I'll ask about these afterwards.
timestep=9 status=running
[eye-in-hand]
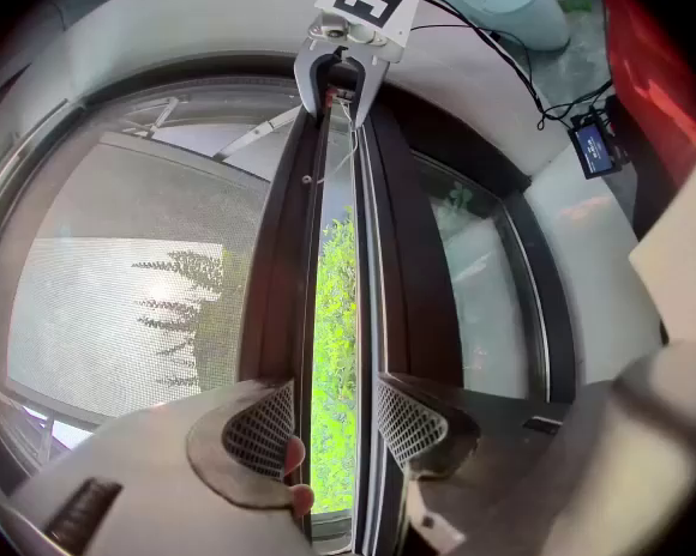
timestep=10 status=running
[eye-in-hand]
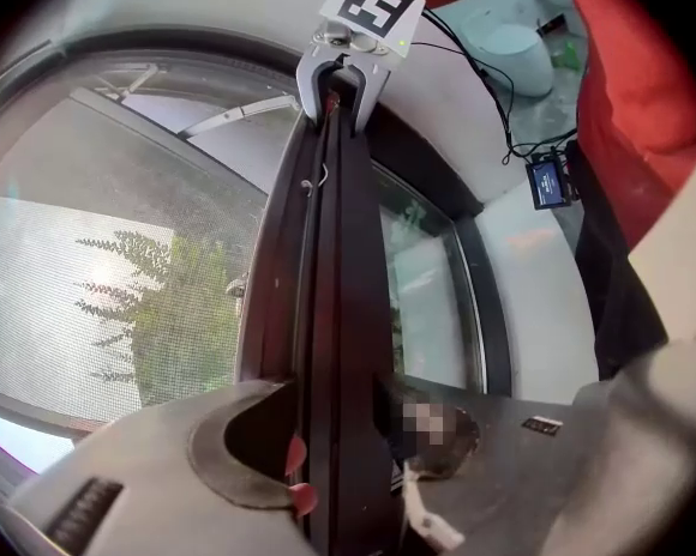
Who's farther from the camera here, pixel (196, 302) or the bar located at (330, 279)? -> Pixel (196, 302)
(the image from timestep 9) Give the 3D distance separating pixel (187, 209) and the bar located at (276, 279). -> 48.4 centimetres
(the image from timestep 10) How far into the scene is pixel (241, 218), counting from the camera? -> 50.1 centimetres
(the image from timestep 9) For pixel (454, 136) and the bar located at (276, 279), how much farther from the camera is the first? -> 28.2 centimetres
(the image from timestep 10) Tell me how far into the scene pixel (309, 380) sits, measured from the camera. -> 9.9 centimetres
